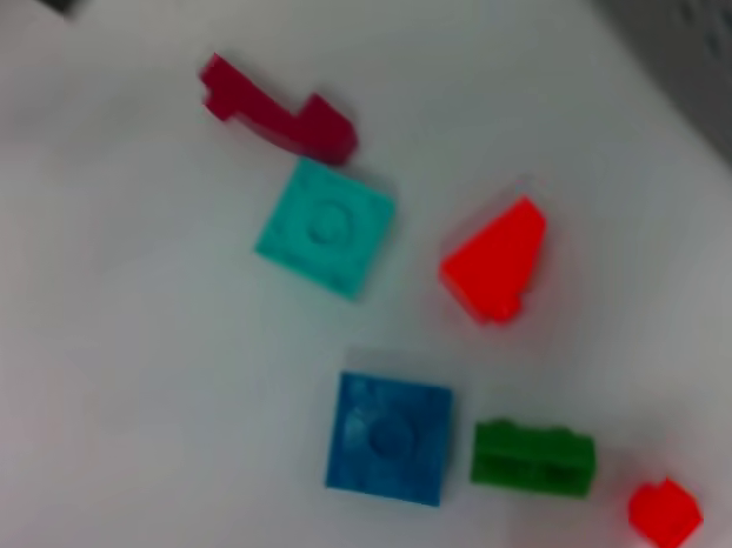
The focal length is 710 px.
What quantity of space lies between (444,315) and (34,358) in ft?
0.399

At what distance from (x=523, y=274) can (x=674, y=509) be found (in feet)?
0.234

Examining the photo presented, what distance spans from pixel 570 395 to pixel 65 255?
15.5cm

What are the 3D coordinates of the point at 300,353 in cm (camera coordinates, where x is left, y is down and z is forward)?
(1.9, 2.3, 20.9)

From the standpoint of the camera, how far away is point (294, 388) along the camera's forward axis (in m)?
0.207

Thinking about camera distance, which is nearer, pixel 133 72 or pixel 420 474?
pixel 420 474

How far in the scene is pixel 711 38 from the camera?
180 millimetres

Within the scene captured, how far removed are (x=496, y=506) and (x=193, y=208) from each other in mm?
124

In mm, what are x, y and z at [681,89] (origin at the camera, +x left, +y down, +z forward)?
(-90, -53, 205)

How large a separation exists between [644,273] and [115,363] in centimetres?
15.6

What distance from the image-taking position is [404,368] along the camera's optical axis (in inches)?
8.10

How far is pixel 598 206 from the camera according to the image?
21.2cm

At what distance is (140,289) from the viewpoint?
0.216 m

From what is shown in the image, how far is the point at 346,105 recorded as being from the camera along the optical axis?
8.81 inches

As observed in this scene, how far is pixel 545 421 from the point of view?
200 millimetres

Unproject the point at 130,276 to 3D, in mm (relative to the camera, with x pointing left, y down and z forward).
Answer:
(71, 1, 217)

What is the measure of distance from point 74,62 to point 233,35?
0.170 ft

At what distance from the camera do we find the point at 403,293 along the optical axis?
21.0 cm

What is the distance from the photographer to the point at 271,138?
21.9cm

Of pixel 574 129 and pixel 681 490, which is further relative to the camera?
pixel 574 129
